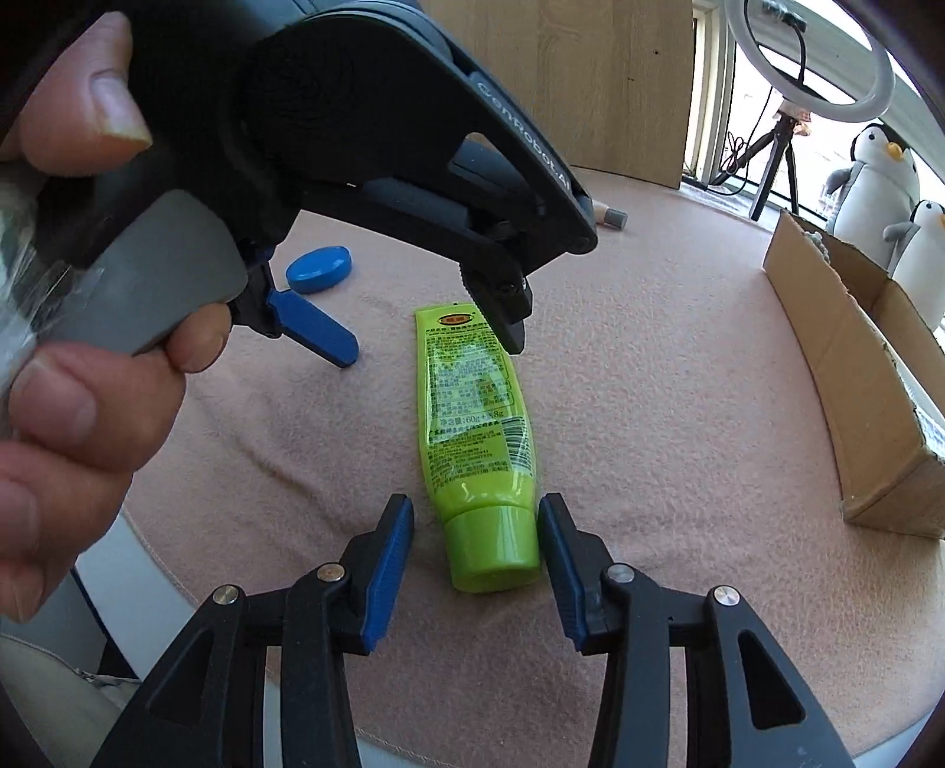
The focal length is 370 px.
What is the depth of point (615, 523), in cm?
12.5
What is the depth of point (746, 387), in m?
0.161
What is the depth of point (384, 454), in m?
0.150
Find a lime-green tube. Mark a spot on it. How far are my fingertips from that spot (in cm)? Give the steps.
Where the fingertips would meet: at (478, 508), depth ~ 12.9 cm
Lime-green tube: at (472, 402), depth ~ 13.9 cm
Ahead = object depth - fingertip depth = 13.9 - 12.9 = 1.0 cm
Right of the fingertips ~ -0.2 cm
Down from the fingertips ~ -3.8 cm
Total distance = sqrt(ahead**2 + right**2 + down**2) = sqrt(1.0**2 + (-0.2)**2 + (-3.8)**2) = 3.9 cm
